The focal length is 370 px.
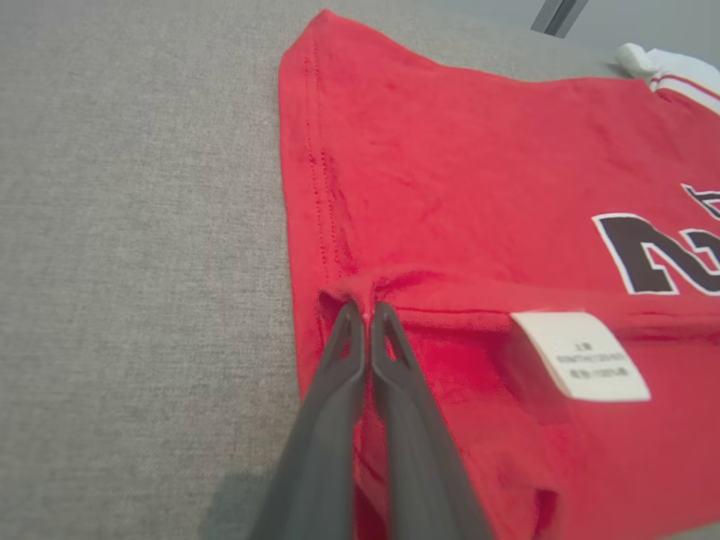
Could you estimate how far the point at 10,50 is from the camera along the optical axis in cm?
17.2

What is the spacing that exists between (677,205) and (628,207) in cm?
3.6

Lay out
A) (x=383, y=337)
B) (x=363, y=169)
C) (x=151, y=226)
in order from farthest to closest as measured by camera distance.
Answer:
(x=363, y=169), (x=151, y=226), (x=383, y=337)

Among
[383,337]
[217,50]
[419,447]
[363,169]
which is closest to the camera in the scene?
[419,447]

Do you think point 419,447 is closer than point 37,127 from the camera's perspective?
Yes

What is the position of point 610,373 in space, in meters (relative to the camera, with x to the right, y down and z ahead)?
(0.066, 0.027, 0.092)

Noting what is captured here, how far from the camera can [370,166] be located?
16.3 cm

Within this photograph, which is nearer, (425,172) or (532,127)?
(425,172)

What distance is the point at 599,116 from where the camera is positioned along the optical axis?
21.7 centimetres

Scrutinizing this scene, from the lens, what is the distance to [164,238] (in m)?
0.133

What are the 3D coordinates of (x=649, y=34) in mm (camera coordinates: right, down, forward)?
(481, -394, 582)

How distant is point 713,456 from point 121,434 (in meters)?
0.199

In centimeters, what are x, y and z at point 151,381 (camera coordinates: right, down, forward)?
(-6.2, 3.3, 11.0)

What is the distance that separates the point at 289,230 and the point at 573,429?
0.122 m

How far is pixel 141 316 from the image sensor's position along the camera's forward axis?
0.119m

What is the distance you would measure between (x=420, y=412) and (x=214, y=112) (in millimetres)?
160

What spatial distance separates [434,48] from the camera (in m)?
0.243

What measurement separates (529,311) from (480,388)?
0.031 meters

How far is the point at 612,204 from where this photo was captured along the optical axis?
17.9cm

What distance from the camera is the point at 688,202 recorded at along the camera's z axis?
192 mm

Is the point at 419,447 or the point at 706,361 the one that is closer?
the point at 419,447

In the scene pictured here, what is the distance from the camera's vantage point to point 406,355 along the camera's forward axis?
83mm
